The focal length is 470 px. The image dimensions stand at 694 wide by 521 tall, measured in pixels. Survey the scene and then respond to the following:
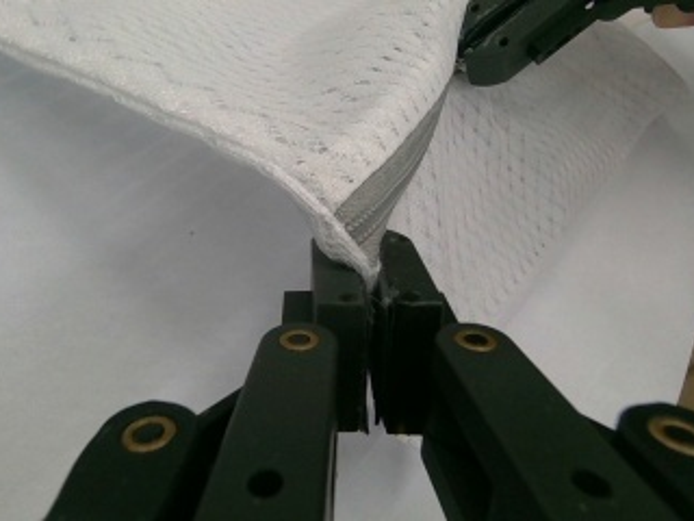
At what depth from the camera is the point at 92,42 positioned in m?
0.119

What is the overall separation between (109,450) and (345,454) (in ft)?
0.299

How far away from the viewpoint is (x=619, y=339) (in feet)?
0.654

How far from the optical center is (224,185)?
0.142 m

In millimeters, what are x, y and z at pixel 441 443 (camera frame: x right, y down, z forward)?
(15, 29, 76)

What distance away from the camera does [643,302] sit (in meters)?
0.213

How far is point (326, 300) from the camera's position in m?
0.082

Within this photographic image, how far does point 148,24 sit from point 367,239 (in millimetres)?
100

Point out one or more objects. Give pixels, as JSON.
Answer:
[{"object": "mesh bag", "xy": [285, 87]}]

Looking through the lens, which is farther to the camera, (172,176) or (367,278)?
(172,176)

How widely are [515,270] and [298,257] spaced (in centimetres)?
8.6

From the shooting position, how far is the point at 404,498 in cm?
13.7

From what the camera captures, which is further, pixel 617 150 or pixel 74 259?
pixel 617 150

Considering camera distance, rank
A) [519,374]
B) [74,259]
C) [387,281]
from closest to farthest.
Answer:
[519,374]
[387,281]
[74,259]

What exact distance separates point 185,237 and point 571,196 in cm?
16.3

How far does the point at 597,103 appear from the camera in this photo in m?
0.241

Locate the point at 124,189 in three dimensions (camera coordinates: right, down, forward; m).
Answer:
(-0.064, -0.020, 0.130)

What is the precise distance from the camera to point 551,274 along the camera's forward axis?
19.4cm
